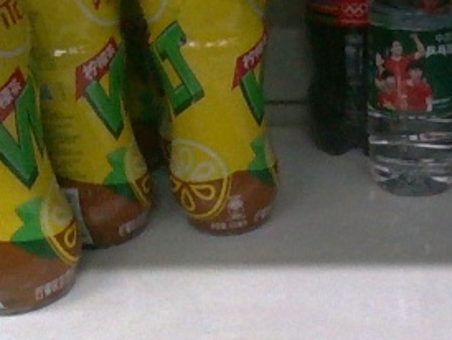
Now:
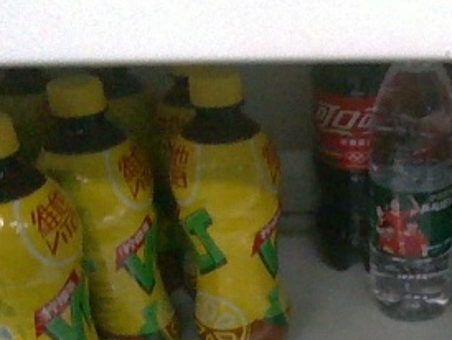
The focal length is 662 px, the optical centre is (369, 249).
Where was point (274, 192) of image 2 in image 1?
[258, 12]
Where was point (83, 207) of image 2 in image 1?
[34, 10]
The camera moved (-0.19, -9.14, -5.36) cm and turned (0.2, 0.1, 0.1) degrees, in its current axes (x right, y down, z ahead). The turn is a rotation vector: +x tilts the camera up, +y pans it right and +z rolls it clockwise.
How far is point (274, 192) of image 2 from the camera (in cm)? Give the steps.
Match in image 1: (258, 12)
Lens distortion: small
Corrected for the turn = (258, 12) rotated by (-0.2, -0.1, -0.1) degrees = (257, 15)
Parallax in y = 15 − 192 = -177 px
Pixels from centre = 15 − 249 = -234 px
Depth = (focal length × move down − pixels from centre × move ahead) ÷ parallax = (662 × (-9.14) − (-234) × (-5.36)) ÷ (-177) = (-6050.68 − 1254.24) ÷ (-177) = -7304.92 ÷ (-177) = 41.3 cm
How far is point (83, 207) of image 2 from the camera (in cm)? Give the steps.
Match in image 1: (34, 10)
Lens distortion: too large to triangulate
Depth by eye ≈ 37.3 cm
